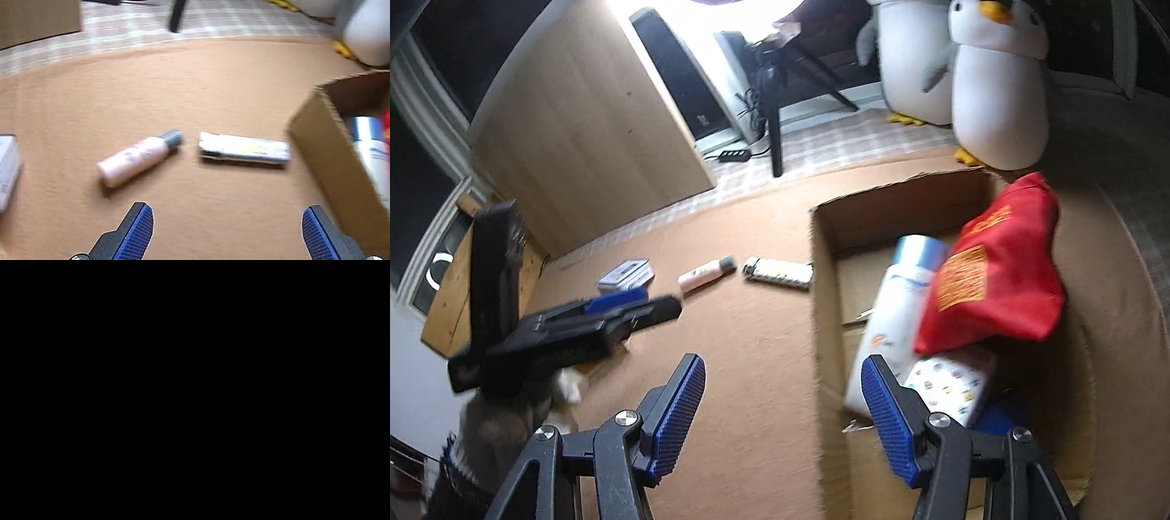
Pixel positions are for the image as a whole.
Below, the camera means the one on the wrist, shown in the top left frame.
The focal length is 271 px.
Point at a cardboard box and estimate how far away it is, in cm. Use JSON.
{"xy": [332, 169], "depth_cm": 22.7}
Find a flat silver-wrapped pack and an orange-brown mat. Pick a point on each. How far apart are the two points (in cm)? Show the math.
Flat silver-wrapped pack: pixel (244, 148), depth ≈ 23.7 cm
Orange-brown mat: pixel (183, 82), depth ≈ 27.0 cm
Gap across the image ≈ 8.9 cm
Depth gap = 27.0 - 23.7 = 3.3 cm
Distance = √(gap across the image² + depth gap²) = √(8.9² + 3.3²) = 9.5 cm
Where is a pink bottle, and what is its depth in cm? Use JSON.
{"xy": [136, 158], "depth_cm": 19.7}
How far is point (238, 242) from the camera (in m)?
0.204
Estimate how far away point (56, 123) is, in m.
0.208
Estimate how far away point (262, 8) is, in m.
0.399
